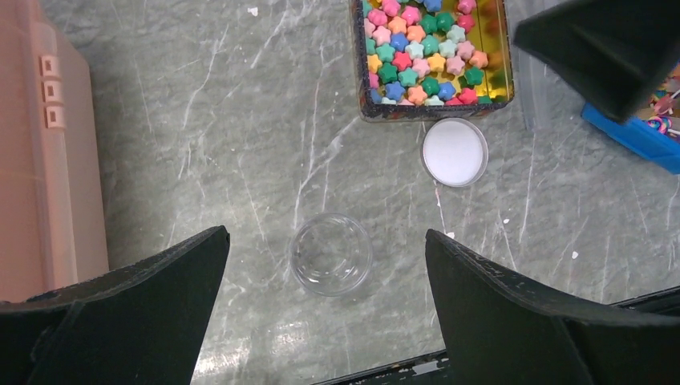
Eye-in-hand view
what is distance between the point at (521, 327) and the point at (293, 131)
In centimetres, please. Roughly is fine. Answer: 36
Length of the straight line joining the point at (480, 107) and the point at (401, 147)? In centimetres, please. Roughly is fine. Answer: 10
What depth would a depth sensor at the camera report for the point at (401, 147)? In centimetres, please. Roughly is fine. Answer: 42
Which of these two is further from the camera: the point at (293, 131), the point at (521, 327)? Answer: point at (293, 131)
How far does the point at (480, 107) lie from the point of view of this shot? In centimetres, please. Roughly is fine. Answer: 39
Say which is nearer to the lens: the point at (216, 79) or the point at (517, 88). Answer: point at (216, 79)
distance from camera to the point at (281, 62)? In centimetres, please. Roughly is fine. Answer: 40
